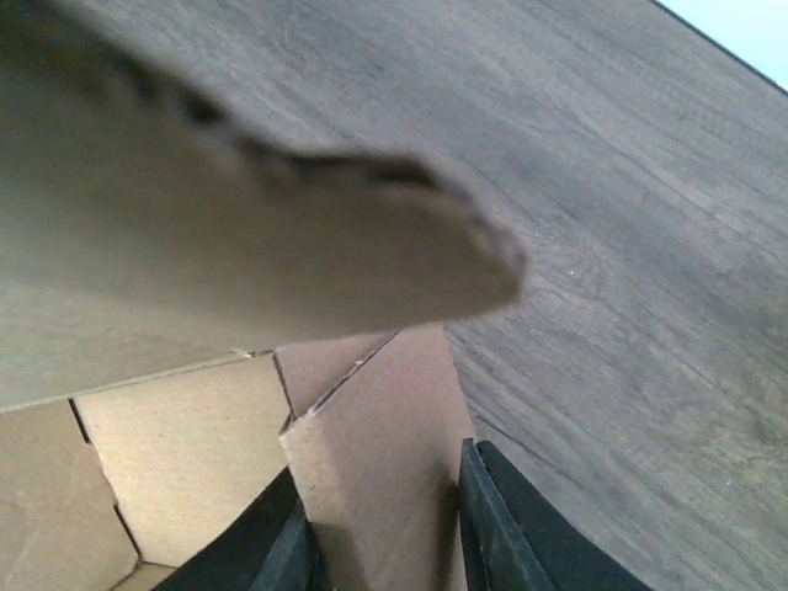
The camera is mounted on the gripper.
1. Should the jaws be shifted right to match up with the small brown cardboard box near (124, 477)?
Nope.
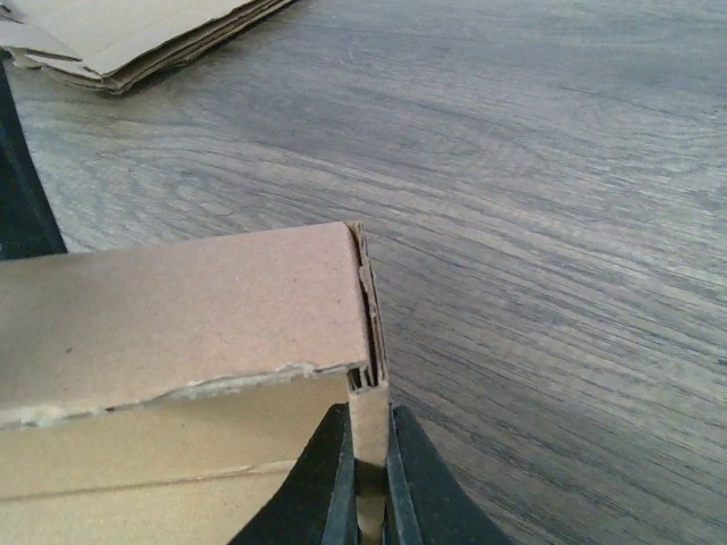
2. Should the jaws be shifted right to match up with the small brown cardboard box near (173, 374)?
Nope.
